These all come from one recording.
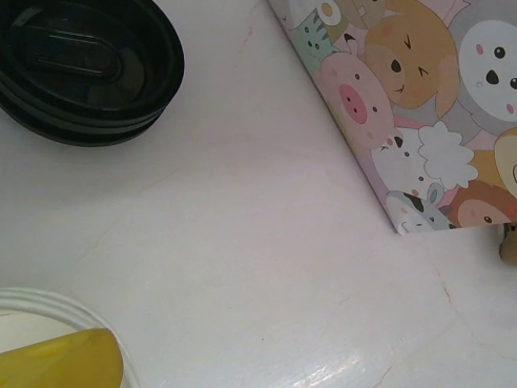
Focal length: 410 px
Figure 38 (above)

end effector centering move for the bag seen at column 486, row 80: right: 8 centimeters, then up: 4 centimeters
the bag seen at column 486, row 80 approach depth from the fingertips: 13 centimeters
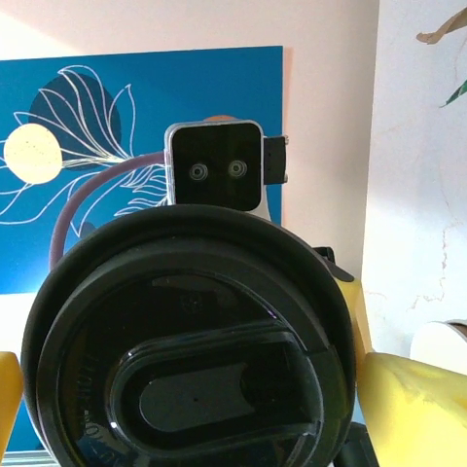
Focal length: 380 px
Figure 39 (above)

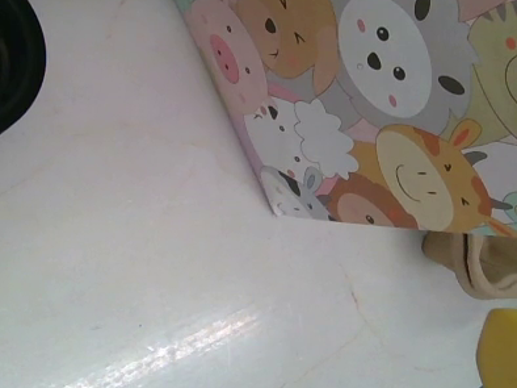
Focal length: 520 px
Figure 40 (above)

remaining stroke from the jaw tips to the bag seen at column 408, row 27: 11 centimeters
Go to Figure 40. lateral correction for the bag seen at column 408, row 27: right: 7 centimeters
